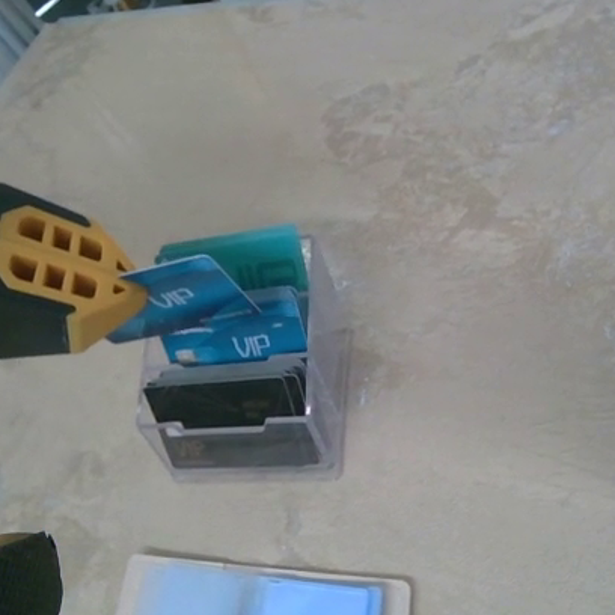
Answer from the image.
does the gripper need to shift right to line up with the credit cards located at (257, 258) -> no
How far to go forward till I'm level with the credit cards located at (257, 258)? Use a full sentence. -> Depth-wise, along the approach, the credit cards located at (257, 258) lies in front of the fingers by 24 centimetres.
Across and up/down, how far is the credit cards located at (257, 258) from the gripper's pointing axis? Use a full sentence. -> The alignment correction needed for the credit cards located at (257, 258) in the gripper frame is 5 centimetres to the left and 3 centimetres down.
